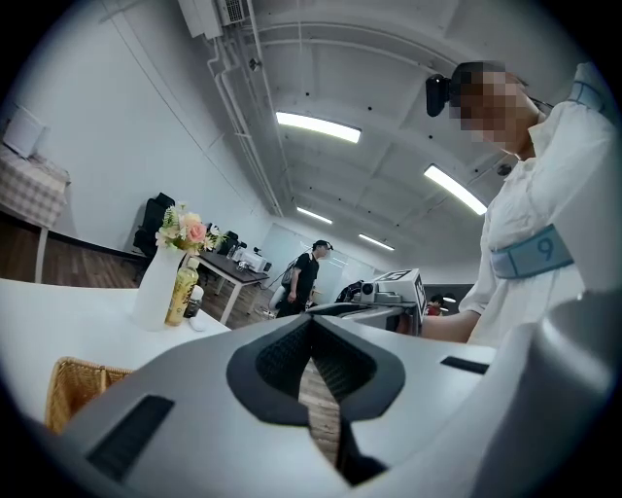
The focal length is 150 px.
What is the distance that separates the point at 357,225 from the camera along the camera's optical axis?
5.39m

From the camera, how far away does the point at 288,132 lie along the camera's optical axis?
9.301 feet

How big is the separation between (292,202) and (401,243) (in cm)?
456.2

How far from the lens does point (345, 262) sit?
527.1 centimetres

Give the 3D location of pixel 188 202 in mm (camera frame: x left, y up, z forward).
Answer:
(2244, 804, 2161)

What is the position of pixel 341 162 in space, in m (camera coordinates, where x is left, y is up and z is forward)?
(-0.714, 1.969, 3.134)

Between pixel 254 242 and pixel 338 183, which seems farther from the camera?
pixel 254 242

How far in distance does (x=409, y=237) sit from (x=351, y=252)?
7.028 ft

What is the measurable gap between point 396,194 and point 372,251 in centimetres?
265.7

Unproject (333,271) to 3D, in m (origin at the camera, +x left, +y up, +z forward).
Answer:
(-0.811, -0.898, 5.158)

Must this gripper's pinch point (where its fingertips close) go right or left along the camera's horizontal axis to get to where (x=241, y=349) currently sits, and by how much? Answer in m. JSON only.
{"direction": "left", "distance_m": 0.039}

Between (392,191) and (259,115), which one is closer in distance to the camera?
(259,115)

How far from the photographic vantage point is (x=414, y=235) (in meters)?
4.29

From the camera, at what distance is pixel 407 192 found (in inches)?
116.94

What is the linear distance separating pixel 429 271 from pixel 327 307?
499.7 centimetres

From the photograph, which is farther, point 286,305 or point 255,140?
point 255,140

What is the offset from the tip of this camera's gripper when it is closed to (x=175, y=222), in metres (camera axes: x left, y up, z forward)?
(0.310, 0.108, 0.146)

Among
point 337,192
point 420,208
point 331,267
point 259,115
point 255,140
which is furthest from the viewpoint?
point 331,267

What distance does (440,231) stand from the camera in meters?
3.44

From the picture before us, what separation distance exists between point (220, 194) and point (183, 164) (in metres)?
1.17

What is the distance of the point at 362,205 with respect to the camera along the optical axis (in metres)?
4.31

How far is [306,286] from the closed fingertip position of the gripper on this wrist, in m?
1.91

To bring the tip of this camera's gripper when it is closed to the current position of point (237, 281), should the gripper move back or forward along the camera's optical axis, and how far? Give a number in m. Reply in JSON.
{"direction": "forward", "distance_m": 1.210}

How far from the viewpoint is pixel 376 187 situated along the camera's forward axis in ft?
11.01

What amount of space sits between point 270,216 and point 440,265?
19.937 feet

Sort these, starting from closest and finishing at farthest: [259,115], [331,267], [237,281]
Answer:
[237,281], [259,115], [331,267]

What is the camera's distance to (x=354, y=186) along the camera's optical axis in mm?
3714
